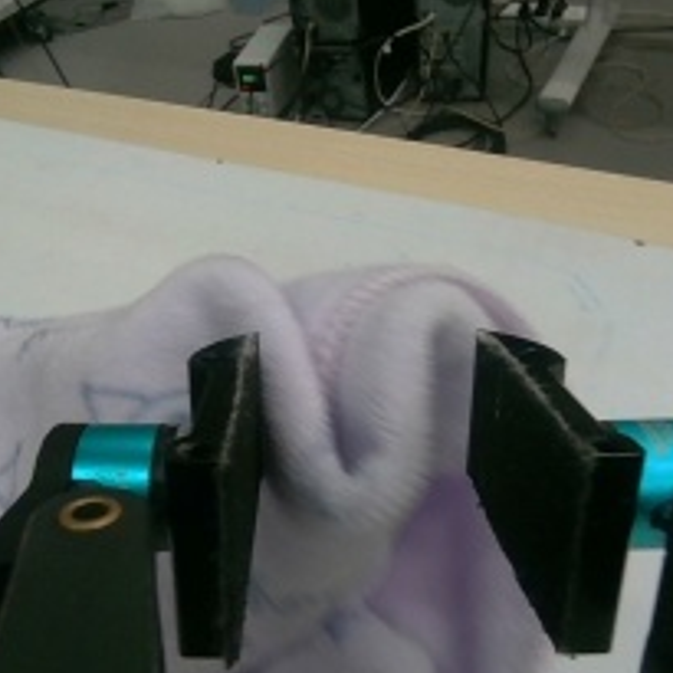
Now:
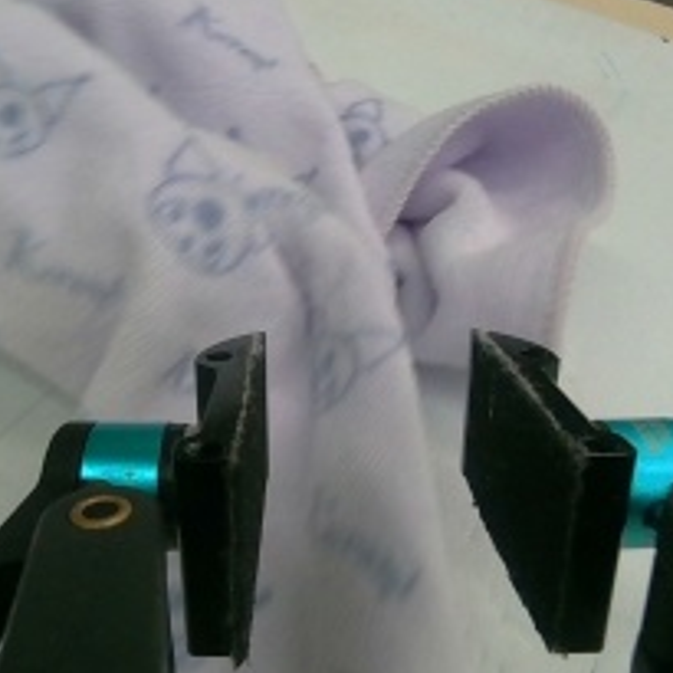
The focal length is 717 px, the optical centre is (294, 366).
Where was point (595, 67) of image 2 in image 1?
[570, 296]
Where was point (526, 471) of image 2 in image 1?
on the gripper
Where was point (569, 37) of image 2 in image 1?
[535, 260]
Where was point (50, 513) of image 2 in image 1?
on the gripper
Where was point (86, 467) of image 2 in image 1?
on the gripper
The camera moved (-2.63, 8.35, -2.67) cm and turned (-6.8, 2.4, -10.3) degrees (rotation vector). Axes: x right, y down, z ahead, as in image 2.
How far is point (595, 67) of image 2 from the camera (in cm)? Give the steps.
In image 1: (570, 296)
Lens distortion: small
Without the rotation = (570, 296) rotated by (6.8, -2.4, 10.3) degrees = (556, 259)
Disparity in y = 259 - 67 = 192 px
Pixels from centre = 259 - 366 = -107 px
Depth = (focal length * move down - pixels from centre * move ahead) / disparity = (717 * 8.35 - (-107) * (-2.67)) / 192 = (5986.95 - 285.69) / 192 = 5701.26 / 192 = 29.7 cm
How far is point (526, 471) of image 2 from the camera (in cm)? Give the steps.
In image 1: it moves with the camera, so can't triangulate
Depth by eye ~ 8.6 cm
